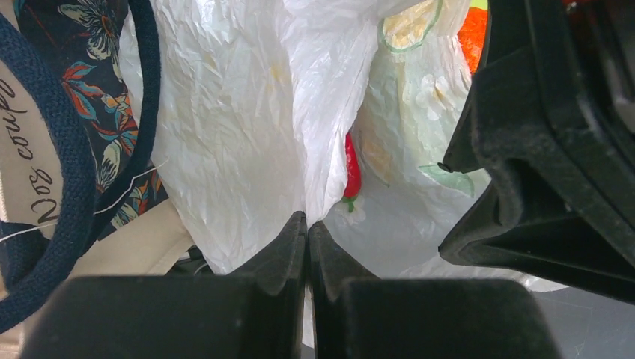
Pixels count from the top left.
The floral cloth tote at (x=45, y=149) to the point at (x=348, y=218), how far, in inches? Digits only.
12.0

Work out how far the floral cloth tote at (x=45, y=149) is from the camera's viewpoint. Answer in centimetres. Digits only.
21.1

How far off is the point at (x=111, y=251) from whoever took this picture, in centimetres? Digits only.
24.2

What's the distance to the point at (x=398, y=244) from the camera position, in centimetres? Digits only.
39.1

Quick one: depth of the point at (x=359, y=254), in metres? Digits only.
0.419

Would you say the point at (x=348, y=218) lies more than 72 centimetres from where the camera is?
no

